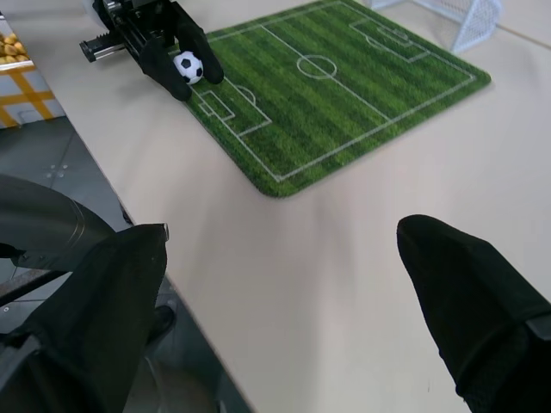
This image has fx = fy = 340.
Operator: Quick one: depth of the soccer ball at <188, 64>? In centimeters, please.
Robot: Looks like 25.5 cm.
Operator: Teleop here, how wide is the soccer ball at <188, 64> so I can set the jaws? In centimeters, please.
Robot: That'd be about 1.7 cm.
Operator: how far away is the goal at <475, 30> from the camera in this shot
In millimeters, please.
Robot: The depth is 320 mm.
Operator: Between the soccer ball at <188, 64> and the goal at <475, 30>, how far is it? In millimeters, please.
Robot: Best guess: 271 mm.
